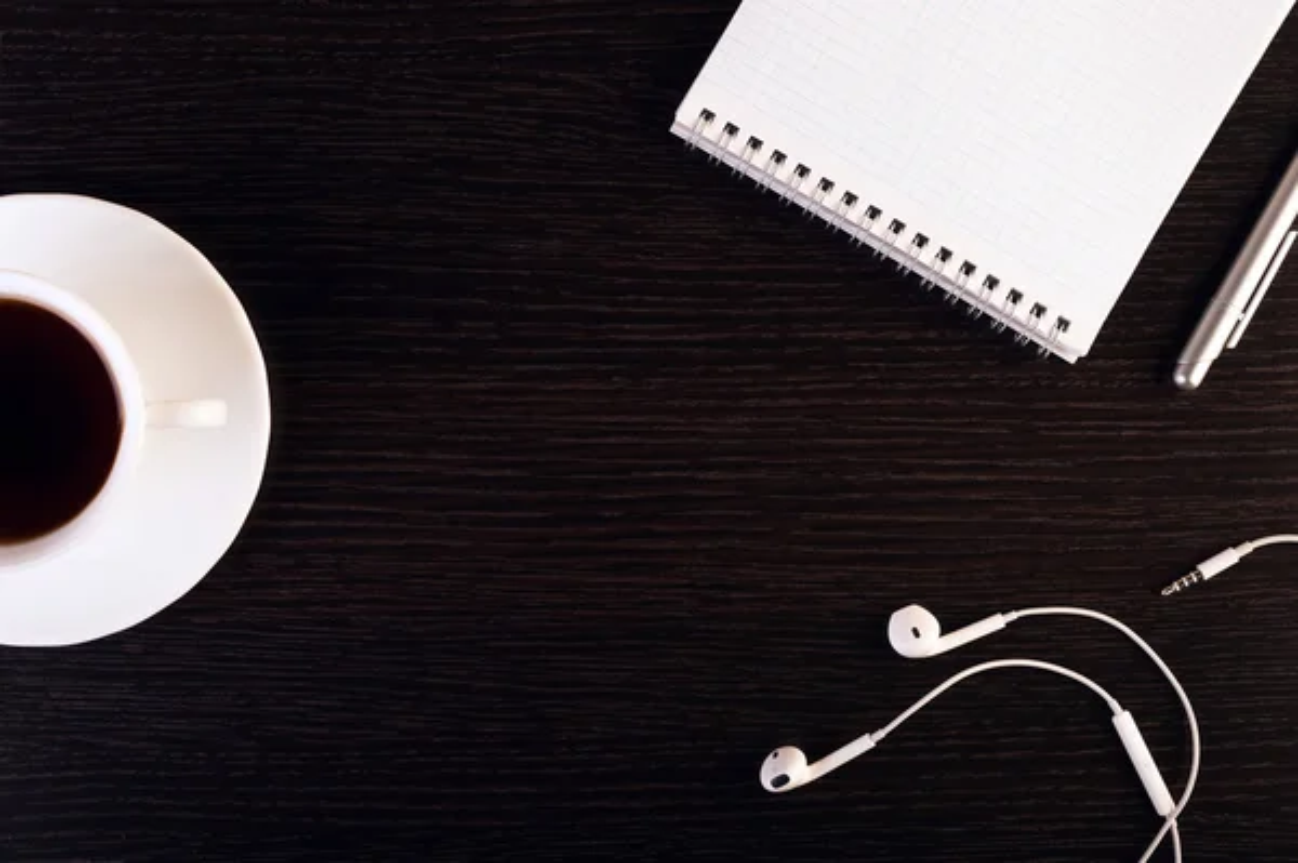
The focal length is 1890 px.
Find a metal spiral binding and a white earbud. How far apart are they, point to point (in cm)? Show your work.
Metal spiral binding: at (877, 232), depth ≈ 60.7 cm
White earbud: at (929, 634), depth ≈ 60.9 cm
Gap across the image ≈ 13.1 cm
Depth gap = 60.9 - 60.7 = 0.2 cm
Distance = √(gap across the image² + depth gap²) = √(13.1² + 0.2²) = 13.1 cm
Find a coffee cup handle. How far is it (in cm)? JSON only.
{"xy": [189, 414], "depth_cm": 55.0}
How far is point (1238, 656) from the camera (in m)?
0.622
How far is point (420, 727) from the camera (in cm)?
62.2
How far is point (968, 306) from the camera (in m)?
0.618
